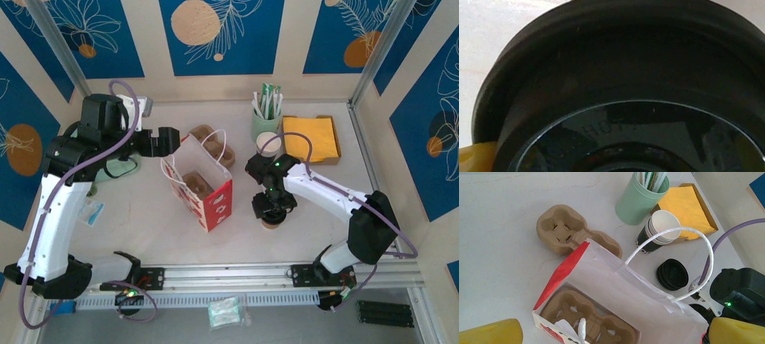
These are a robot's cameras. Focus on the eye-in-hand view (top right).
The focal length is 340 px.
Say how far the tool tip is from the takeout coffee at [640, 132].
A: 0.052 m
B: 0.024 m
Answer: B
